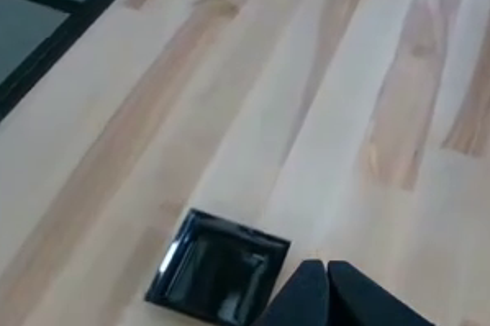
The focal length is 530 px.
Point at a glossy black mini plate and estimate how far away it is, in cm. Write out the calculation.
Pixel: (222, 259)
Edges: (200, 318), (234, 224)
Size in the image = √((234 − 200)² + (318 − 224)²) = 100 px
Real size ≈ 5.8 cm
Distance = focal length × real size ÷ size in the image = 530 × 5.8 ÷ 100 = 30.7 cm
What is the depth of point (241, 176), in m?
0.348
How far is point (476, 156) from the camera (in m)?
0.381
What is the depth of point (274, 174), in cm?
35.1
